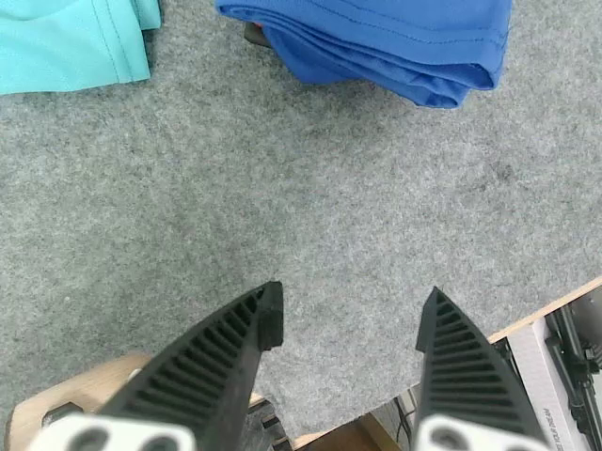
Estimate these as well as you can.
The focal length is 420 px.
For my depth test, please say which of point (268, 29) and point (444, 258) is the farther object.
point (444, 258)

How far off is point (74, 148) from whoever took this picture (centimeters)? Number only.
22.6

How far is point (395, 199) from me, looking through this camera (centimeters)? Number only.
27.2

